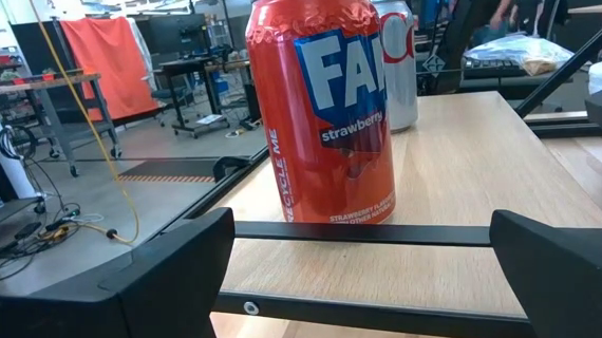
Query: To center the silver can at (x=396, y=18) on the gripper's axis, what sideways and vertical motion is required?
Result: 5.2 cm right, 7.5 cm up
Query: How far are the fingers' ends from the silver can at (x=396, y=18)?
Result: Approximately 28.2 cm
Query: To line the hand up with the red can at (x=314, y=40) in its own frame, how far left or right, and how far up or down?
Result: 1.9 cm left, 5.5 cm up
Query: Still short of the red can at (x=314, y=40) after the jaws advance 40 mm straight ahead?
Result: Yes
